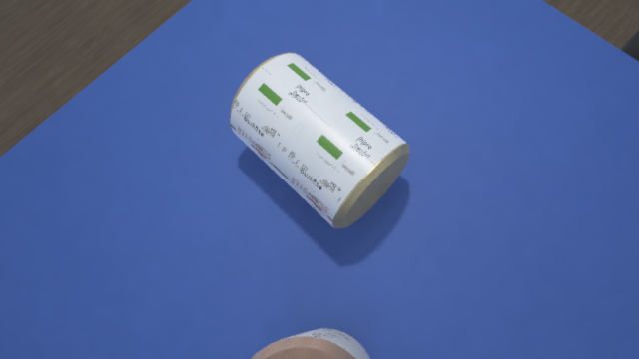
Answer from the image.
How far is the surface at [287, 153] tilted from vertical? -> about 45°
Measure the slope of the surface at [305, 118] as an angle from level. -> about 6°
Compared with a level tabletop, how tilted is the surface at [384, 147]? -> about 26°
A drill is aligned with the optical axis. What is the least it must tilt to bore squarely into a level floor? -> about 19°
